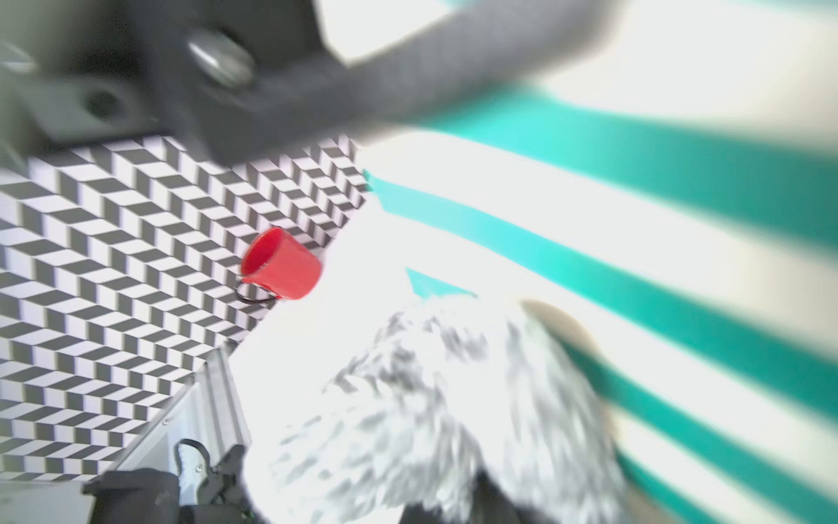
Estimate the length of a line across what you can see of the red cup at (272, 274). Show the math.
True size ≈ 11.4 cm
Opposite edges: (246, 251), (301, 298)
Apparent size = sqrt((301 - 246)^2 + (298 - 251)^2) = 72 px
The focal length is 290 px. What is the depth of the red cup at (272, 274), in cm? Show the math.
Distance from the camera = focal length * true size / apparent size = 290 * 11.4 / 72 = 45.9 cm
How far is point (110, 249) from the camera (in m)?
0.385
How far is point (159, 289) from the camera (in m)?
0.437
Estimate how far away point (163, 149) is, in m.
0.385
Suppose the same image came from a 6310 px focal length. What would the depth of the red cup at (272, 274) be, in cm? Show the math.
Distance from the camera = focal length * true size / apparent size = 6310 * 11.4 / 72 = 999.1 cm
